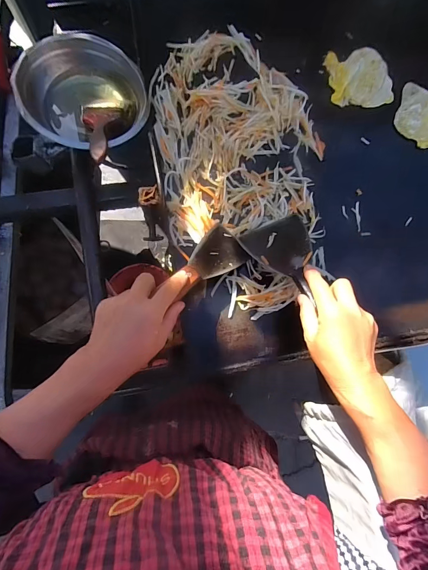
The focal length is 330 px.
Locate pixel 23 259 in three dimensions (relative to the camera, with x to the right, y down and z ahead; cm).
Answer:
(-51.2, -6.8, 88.7)

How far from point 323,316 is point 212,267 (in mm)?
157

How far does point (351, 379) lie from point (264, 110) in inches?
16.84

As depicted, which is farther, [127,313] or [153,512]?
[127,313]

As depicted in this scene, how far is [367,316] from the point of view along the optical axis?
0.366 metres

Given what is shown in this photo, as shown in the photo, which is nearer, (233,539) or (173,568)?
(173,568)

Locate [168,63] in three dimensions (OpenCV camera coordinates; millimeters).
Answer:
(-73, -357, 546)

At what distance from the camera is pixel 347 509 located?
1.708 feet

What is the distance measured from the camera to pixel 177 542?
8.08 inches

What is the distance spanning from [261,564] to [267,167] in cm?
48.5

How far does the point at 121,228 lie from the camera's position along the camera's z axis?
5.091 ft

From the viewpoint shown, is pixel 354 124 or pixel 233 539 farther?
pixel 354 124

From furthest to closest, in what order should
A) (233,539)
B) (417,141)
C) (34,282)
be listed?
(34,282), (417,141), (233,539)

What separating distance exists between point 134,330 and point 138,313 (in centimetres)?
1.8

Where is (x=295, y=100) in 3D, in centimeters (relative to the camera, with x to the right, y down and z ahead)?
(13.2, -29.8, 54.7)

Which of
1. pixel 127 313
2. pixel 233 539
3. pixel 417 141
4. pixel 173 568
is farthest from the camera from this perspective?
pixel 417 141

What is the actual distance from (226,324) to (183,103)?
14.04 inches

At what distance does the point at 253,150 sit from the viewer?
20.60 inches

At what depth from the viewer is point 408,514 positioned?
0.295m

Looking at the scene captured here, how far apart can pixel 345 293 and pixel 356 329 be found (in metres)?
0.046

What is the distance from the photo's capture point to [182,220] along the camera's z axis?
1.603 ft

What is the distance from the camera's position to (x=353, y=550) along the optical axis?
21.6 cm

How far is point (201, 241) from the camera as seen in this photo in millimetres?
464
